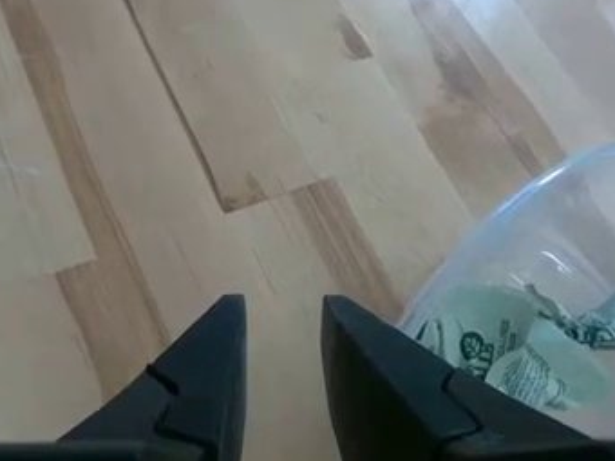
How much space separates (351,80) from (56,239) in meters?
0.127

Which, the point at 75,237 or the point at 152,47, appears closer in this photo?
the point at 75,237

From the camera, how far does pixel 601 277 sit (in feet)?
0.761

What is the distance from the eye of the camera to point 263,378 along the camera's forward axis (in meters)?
0.176

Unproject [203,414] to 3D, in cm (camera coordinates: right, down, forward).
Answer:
(-1.2, 2.0, 6.4)

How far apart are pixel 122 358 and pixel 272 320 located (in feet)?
0.154

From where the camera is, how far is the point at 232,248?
19.0 cm

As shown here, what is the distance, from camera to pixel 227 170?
7.91 inches

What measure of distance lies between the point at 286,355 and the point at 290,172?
0.064 m

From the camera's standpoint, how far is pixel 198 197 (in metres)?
0.193

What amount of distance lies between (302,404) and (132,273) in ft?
0.211

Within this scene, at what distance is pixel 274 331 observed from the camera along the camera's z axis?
183 millimetres

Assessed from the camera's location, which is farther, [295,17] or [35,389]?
[295,17]

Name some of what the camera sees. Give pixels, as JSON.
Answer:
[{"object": "clear container", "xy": [606, 320]}]

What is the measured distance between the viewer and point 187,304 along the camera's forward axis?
7.00 inches

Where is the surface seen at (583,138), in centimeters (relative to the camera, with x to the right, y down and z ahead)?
(11.4, -3.9, 26.0)

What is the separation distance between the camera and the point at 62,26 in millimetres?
204

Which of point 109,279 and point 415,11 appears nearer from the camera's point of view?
point 109,279
